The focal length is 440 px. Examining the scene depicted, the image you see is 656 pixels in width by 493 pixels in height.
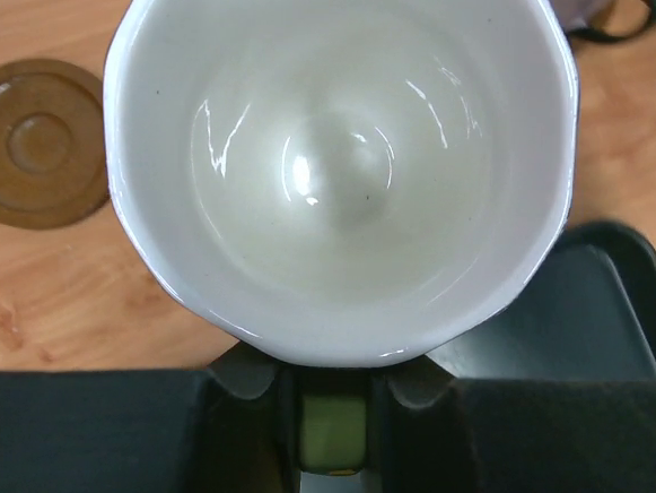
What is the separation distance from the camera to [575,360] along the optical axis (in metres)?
0.290

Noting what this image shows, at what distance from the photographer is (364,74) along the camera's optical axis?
0.361ft

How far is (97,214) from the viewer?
28.4 cm

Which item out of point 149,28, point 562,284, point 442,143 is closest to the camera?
point 149,28

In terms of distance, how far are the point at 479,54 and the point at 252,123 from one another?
0.180 ft

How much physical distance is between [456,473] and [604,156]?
1.136 feet

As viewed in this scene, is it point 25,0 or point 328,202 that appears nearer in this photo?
point 328,202

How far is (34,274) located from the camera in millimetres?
278

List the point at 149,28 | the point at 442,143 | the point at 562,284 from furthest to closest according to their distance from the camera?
1. the point at 562,284
2. the point at 442,143
3. the point at 149,28

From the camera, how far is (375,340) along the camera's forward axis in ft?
0.273

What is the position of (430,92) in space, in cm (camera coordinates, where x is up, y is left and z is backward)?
(3.7, -2.5, -10.6)

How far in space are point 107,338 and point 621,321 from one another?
33.9 cm

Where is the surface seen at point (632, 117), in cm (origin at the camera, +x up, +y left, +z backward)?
(9.4, -22.1, -31.3)

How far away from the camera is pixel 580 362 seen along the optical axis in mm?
290

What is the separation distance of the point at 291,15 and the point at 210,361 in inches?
9.00

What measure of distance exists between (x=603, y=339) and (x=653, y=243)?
79mm

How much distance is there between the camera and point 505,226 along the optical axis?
9.0 cm

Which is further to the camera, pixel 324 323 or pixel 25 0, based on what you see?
pixel 25 0

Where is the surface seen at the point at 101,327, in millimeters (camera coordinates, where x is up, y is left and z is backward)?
(-51, 143, -277)

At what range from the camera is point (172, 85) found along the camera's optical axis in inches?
3.56

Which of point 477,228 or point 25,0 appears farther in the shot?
point 25,0

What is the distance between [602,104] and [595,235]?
0.101m

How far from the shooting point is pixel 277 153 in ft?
0.377
